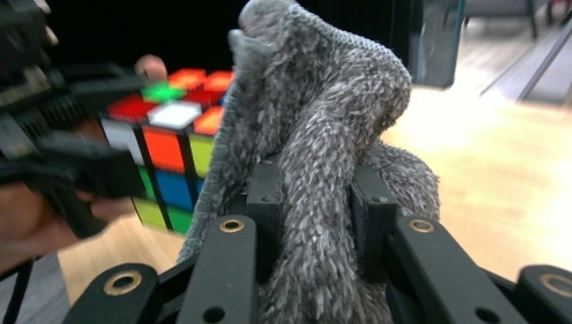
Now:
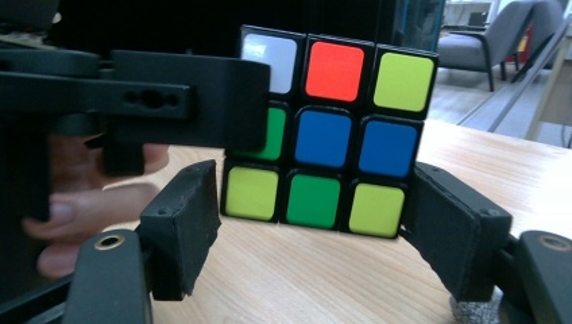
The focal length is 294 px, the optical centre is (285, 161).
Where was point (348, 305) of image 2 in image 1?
hidden
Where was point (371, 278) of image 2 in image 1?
hidden
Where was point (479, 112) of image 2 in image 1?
[518, 67]
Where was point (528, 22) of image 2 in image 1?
out of view
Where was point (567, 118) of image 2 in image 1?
out of view
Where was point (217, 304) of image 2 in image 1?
hidden
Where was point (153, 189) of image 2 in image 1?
hidden
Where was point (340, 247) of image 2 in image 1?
hidden
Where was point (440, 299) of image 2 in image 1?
hidden
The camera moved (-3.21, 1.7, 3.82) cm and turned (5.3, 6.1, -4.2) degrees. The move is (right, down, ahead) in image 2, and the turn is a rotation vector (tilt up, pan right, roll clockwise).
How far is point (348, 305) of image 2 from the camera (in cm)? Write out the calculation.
Match in image 1: hidden, so can't triangulate
Depth by eye ≈ 21.3 cm
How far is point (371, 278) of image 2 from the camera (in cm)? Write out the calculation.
Match in image 1: hidden, so can't triangulate
Depth by eye ≈ 23.2 cm
